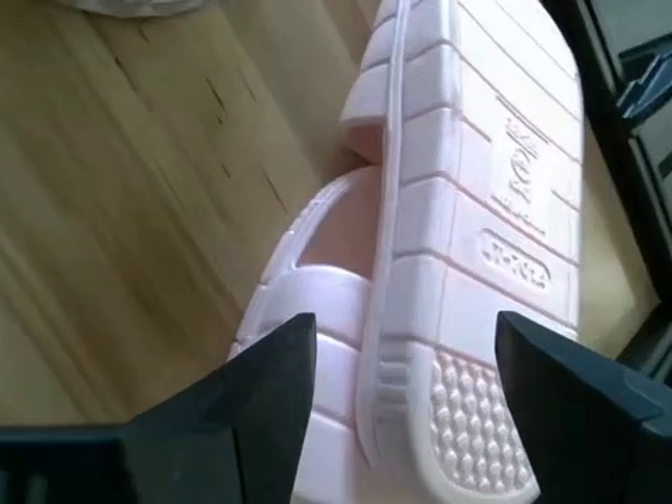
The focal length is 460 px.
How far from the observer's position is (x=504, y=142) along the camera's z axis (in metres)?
0.159

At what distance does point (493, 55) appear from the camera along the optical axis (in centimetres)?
16.6

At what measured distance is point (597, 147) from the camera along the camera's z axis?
0.930ft

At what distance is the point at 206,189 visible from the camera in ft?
0.589

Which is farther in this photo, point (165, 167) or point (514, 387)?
point (165, 167)

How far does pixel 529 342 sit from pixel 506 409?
0.065 meters

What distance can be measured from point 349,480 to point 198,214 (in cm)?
10.9

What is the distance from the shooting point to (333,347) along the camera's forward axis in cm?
13.7

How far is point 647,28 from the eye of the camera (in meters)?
0.297

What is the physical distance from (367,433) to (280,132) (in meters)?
0.125

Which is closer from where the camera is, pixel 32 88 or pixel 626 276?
pixel 32 88

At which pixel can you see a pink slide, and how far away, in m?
(465, 266), 0.138 m

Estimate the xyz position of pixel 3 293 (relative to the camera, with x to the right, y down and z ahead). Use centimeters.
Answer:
(-10.6, 1.3, 15.2)

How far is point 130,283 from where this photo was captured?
16.7 cm

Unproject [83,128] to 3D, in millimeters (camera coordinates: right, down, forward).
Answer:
(-87, -43, 162)

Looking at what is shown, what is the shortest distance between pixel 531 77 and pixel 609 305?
18.2cm

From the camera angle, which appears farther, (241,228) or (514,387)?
(241,228)

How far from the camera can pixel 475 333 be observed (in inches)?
5.36
